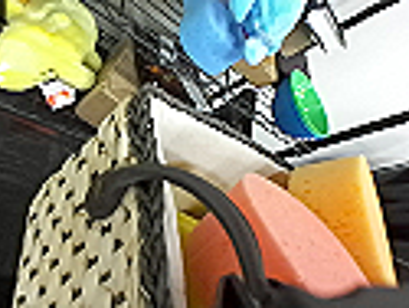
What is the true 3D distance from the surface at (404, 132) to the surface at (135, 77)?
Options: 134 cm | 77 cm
134 cm
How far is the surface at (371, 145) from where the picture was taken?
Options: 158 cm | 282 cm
158 cm
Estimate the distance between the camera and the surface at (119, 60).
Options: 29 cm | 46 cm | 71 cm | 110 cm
71 cm
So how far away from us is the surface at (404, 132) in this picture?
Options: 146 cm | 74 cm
146 cm
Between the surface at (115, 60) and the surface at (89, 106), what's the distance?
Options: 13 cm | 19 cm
13 cm
